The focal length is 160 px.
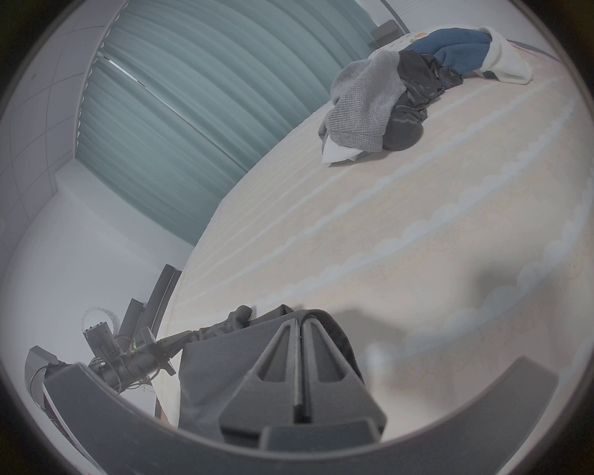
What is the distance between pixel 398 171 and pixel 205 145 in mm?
1640

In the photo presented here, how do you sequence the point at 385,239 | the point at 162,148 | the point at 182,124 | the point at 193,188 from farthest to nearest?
the point at 193,188 > the point at 162,148 > the point at 182,124 > the point at 385,239

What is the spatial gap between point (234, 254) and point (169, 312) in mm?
665

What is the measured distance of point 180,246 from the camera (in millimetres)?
2108

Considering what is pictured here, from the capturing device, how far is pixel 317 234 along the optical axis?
19.8 centimetres

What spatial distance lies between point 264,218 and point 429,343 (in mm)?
336

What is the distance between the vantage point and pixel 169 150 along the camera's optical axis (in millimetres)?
1205

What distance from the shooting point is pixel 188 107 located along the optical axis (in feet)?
3.161

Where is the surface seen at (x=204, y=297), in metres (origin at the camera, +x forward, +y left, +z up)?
(0.365, 0.239, -0.152)

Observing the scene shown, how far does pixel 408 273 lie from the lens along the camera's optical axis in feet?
0.335

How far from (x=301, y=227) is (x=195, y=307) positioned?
39.1 cm

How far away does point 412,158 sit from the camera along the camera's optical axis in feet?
0.496

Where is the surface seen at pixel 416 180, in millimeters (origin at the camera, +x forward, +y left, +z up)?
(135, -122, 59)

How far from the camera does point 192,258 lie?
836 mm

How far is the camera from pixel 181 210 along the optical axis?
1.750 meters

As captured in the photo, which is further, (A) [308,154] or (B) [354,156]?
(A) [308,154]

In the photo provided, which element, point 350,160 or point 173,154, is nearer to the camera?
point 350,160

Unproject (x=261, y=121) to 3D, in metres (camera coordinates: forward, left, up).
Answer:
(1.130, 0.292, 0.965)

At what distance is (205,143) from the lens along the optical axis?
1.222 metres

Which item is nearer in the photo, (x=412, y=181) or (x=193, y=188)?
(x=412, y=181)

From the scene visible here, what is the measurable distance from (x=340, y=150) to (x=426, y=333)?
9.48 inches

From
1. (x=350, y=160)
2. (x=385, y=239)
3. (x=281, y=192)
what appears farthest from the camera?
(x=281, y=192)

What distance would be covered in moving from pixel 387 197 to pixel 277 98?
137.1 cm
